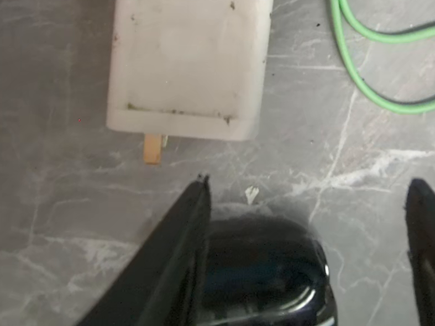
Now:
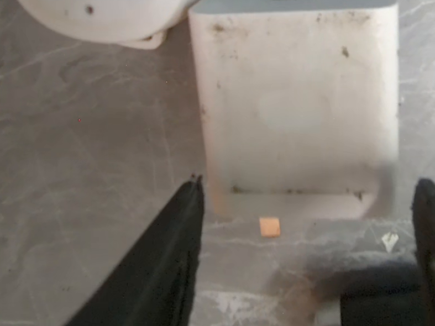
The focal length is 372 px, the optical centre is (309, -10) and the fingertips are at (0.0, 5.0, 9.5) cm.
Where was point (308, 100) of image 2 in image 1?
[200, 38]
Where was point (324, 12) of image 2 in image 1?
out of view
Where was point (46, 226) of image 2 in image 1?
out of view
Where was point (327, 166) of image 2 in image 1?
[206, 93]
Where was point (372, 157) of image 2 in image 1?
[241, 90]
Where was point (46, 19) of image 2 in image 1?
out of view
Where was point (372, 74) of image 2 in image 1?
[249, 25]
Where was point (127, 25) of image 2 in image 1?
out of view
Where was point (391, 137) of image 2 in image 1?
[257, 77]
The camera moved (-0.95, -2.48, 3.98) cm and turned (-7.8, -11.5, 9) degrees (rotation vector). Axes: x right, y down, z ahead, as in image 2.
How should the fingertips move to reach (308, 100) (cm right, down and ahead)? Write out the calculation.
Match in image 1: (200, 38)
Lens distortion: small
Without the rotation = (200, 38) rotated by (7.8, 11.5, -9) degrees = (283, -4)
Shift in y = -4 - 100 = -104 px
Pixels from centre = -4 - (-10) = 6 px
Depth = (focal length · move down - pixels from centre · move ahead) / shift = (372 · (-2.48) - 6 · 3.98) / (-104) = (-922.56 - 23.88) / (-104) = -946.44 / (-104) = 9.1 cm
Right of the camera ≈ 0.0 cm
Down from the camera ≈ 2.5 cm
Offset = (right, down, depth) - fingertips = (0.0, 2.5, 9.1) - (0.0, 5.0, 9.5) = (0.0, -2.5, -0.4) cm
Would closing now pinch that exact spot? no
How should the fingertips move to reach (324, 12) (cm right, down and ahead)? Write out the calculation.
Match in image 1: out of view, so can't triangulate
Depth ≈ 8.9 cm
Right of the camera = (x - centre x) · depth / focal length = (324 - 309) · 8.9 / 372 = 0.4 cm
Down from the camera = (y - centre y) · depth / focal length = (12 - (-10)) · 8.9 / 372 = 0.5 cm
Offset = (right, down, depth) - fingertips = (0.4, 0.5, 8.9) - (0.0, 5.0, 9.5) = (0.4, -4.5, -0.6) cm
Would closing now pinch that exact spot? no
